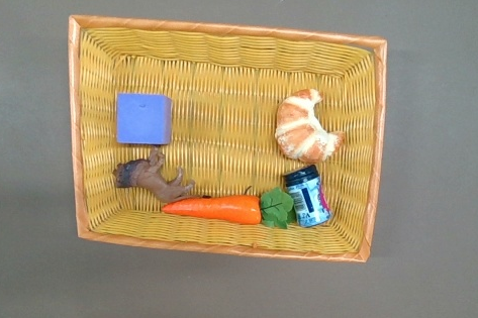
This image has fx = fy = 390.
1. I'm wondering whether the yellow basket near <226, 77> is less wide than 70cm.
yes
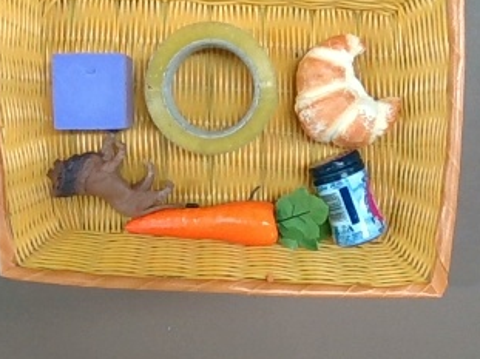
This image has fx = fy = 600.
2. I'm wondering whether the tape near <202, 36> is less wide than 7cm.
no
